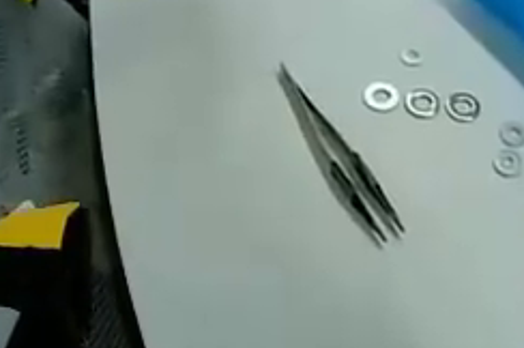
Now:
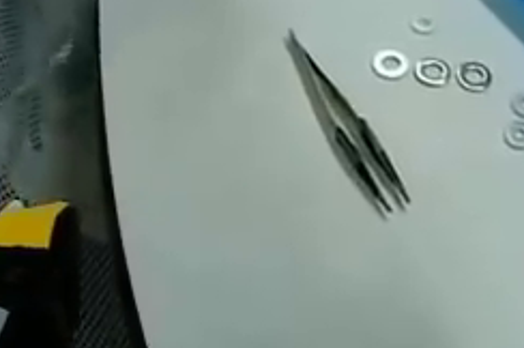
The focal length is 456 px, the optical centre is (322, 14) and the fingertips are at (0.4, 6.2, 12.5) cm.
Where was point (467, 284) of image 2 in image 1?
[459, 309]
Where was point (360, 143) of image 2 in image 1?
[355, 176]
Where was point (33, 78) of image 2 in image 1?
[22, 105]
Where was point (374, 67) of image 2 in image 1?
[365, 100]
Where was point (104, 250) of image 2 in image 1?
[103, 278]
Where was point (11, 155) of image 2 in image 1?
[4, 181]
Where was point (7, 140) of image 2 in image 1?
out of view
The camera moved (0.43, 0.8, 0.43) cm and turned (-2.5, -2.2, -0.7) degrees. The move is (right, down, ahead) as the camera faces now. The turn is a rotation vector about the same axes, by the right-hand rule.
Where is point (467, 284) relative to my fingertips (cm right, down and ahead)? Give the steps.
In image 1: (459, 309)
Lens distortion: too large to triangulate
Depth ≈ 15.4 cm
Right of the camera ≈ 5.8 cm
Down from the camera ≈ 10.9 cm
From the fingertips = (right, down, depth) − fingertips = (5.8, 10.9, 15.4) − (0.4, 6.2, 12.5) = (5.4, 4.7, 2.9) cm
Between the fingers? no
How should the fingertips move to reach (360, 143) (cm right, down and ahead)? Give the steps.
In image 1: (355, 176)
Lens distortion: too large to triangulate
Depth ≈ 21.0 cm
Right of the camera ≈ 1.8 cm
Down from the camera ≈ 6.1 cm
From the fingertips = (right, down, depth) − fingertips = (1.8, 6.1, 21.0) − (0.4, 6.2, 12.5) = (1.4, -0.1, 8.5) cm
Between the fingers? no
